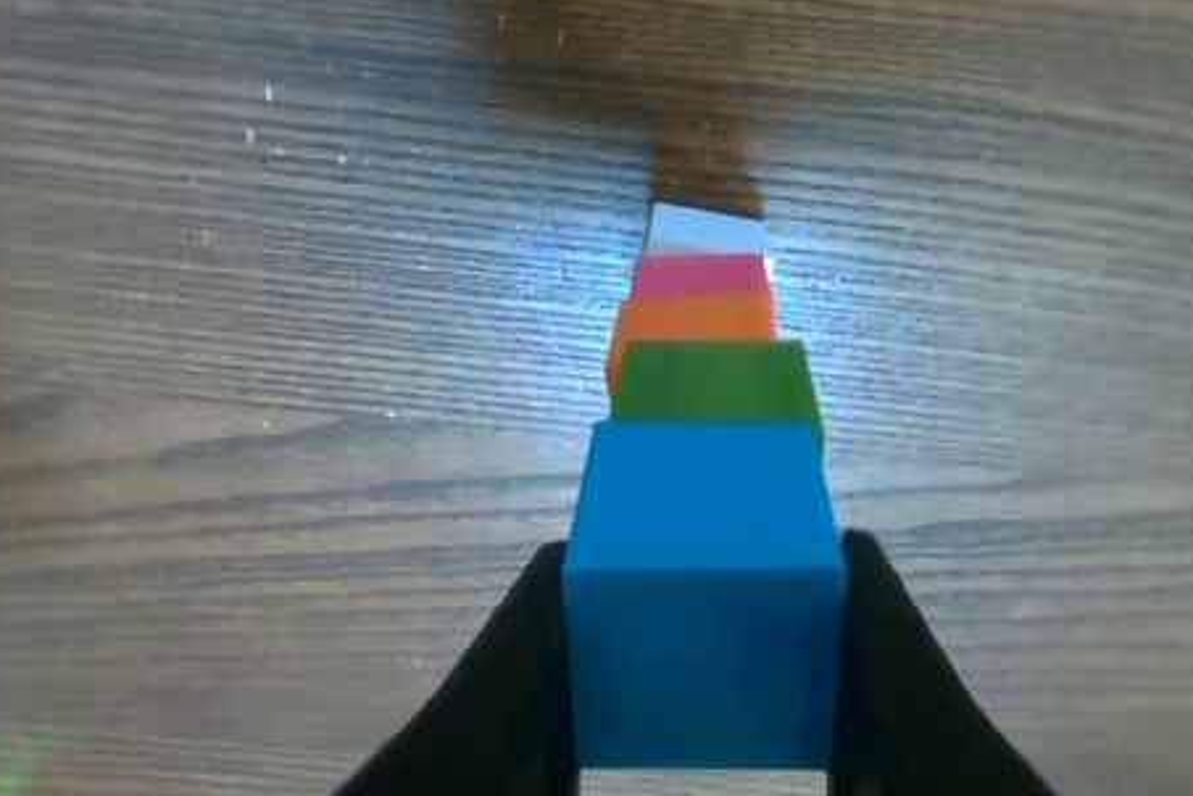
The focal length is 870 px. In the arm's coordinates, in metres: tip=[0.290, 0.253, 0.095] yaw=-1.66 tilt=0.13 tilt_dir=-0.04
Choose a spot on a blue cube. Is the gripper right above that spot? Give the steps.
Blue cube: pixel (707, 560)
Spot straight below the gripper: (683, 595)
Offset right in the image ≈ 0.002 m
Offset up in the image ≈ 0.016 m
Image right, in the arm's axes = (cos(yaw), sin(yaw)) = (cos(-1.66), sin(-1.66)) = (-0.089, -0.996)
Image up, in the arm's axes = (-sin(yaw), cos(yaw)) = (0.996, -0.089)
Move = offset right · image right + offset up · image up = 0.002 · (-0.089, -0.996) + 0.016 · (0.996, -0.089) = (0.016, -0.003) m
Target = tip + move = (0.290, 0.253) + (0.016, -0.003) = (0.306, 0.250) m
Distance to move = √(0.016² + (-0.003)²) = 0.016 m
Lined up (within 0.02 m)? 0.016 < 0.02, so yes
